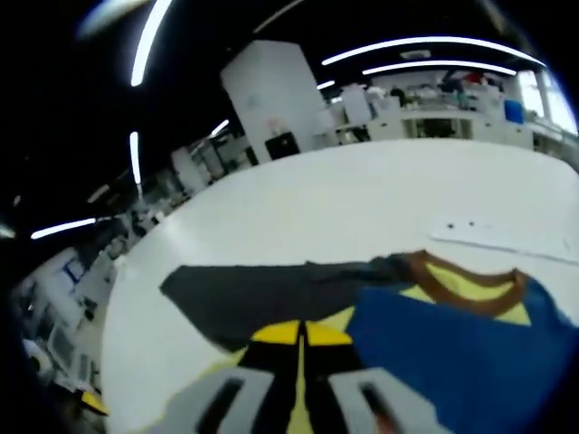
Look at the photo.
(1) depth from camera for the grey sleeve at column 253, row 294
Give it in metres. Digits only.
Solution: 0.232
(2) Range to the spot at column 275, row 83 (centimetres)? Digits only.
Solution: 199.1
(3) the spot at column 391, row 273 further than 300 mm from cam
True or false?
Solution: false
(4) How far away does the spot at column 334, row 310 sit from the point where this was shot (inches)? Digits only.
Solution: 6.7
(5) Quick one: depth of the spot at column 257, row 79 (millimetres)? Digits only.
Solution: 1948
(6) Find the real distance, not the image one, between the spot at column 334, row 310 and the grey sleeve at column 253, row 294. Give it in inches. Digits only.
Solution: 4.4
